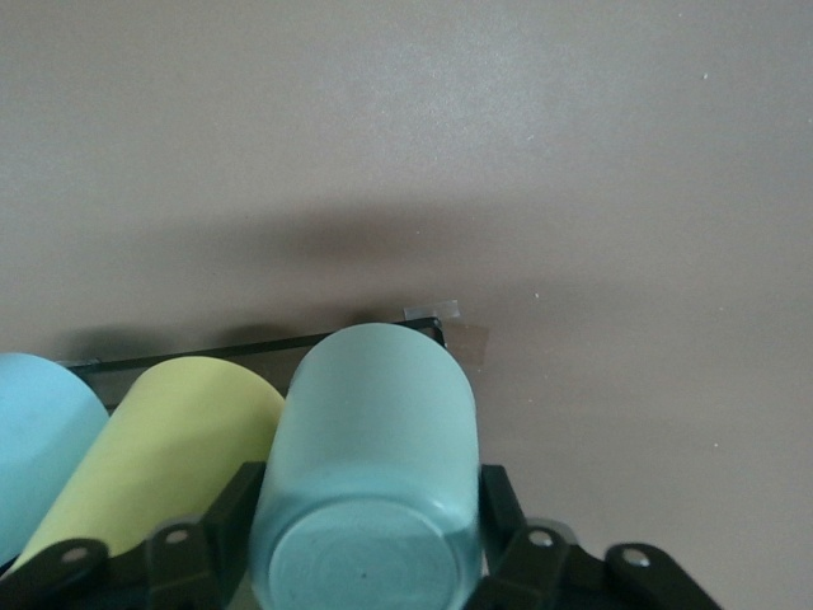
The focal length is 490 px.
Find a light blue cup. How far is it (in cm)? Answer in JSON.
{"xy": [365, 520], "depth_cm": 11.6}
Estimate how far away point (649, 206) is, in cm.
25.8
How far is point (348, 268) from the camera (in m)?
0.27
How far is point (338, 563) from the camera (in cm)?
11.9
